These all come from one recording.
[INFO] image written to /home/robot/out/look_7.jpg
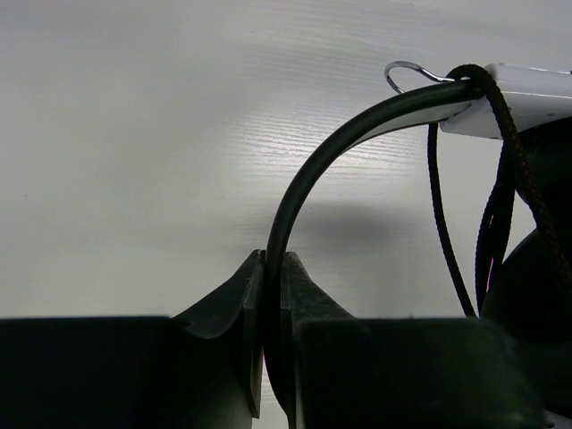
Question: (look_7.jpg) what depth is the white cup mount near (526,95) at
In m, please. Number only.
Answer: 0.120

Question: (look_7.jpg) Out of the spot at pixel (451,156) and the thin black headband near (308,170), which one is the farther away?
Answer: spot at pixel (451,156)

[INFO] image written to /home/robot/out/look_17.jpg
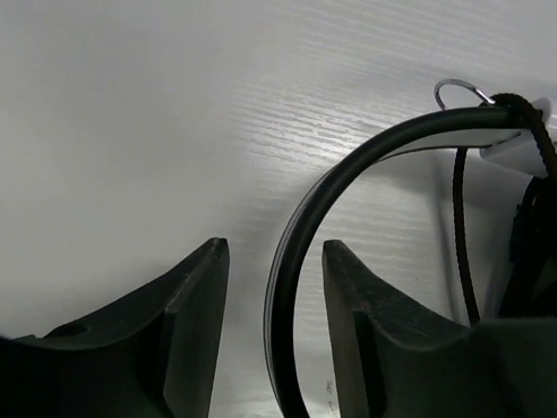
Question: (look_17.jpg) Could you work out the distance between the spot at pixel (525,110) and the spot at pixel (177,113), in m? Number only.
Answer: 0.132

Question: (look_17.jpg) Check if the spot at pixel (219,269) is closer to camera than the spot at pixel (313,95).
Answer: Yes

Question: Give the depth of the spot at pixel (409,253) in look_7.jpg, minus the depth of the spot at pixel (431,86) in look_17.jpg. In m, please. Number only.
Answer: 0.082

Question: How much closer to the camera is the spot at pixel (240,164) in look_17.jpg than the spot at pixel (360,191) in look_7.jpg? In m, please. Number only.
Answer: 0.093

